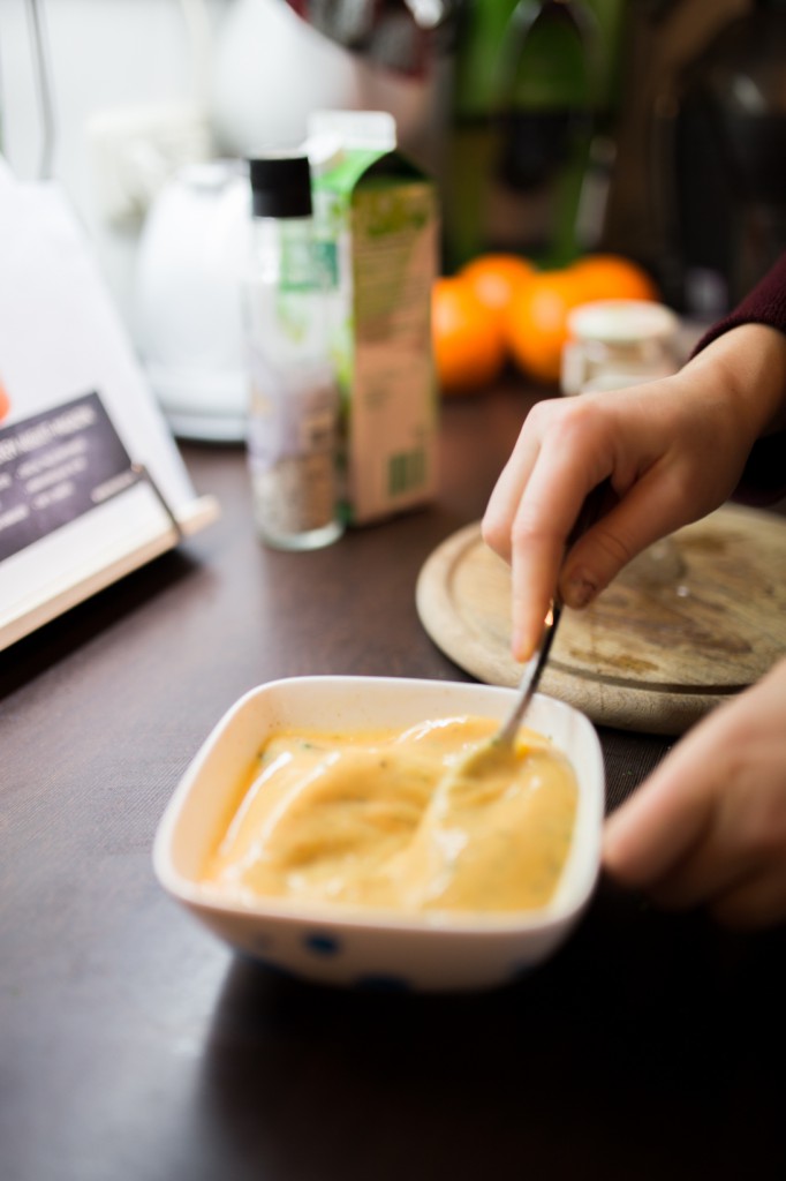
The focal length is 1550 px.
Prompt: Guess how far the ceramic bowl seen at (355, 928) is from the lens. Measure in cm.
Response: Roughly 47.4 cm.

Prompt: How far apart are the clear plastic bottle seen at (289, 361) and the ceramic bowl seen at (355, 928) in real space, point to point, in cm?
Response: About 34.9 cm, straight-line.

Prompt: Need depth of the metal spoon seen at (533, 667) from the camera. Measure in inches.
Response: I'd say 22.7 in.

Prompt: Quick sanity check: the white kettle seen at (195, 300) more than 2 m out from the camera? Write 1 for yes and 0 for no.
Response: 0

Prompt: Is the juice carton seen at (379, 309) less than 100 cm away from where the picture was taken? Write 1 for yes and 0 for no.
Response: 1

